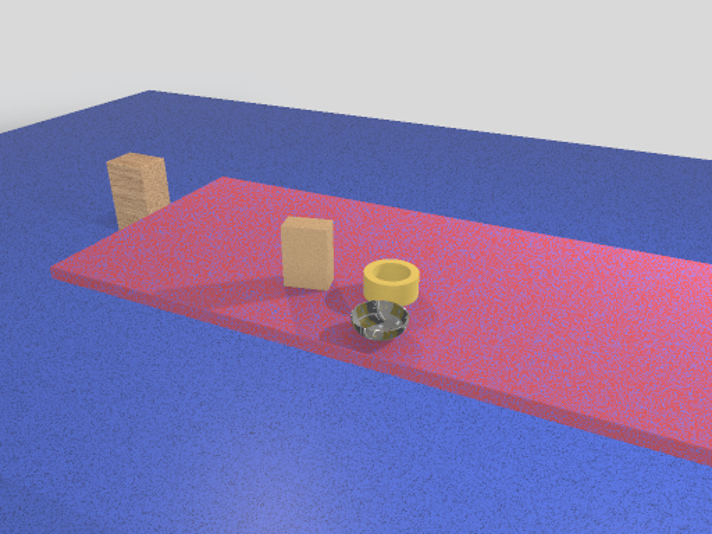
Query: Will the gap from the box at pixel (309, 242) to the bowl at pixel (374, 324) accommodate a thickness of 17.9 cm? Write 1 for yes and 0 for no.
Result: 0
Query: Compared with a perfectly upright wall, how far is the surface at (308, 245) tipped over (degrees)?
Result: approx. 0 deg
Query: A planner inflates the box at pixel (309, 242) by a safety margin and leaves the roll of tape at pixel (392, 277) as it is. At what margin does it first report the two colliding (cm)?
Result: approx. 7.0 cm
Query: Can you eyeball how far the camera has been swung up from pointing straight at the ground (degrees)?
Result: approx. 62 deg
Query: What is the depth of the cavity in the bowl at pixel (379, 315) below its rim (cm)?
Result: approx. 2.8 cm
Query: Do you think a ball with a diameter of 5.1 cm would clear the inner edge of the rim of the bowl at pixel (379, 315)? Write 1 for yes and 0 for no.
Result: 1
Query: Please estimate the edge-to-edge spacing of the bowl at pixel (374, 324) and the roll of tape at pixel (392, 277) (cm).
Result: approx. 3.3 cm
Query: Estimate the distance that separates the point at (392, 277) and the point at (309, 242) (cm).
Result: approx. 18.9 cm
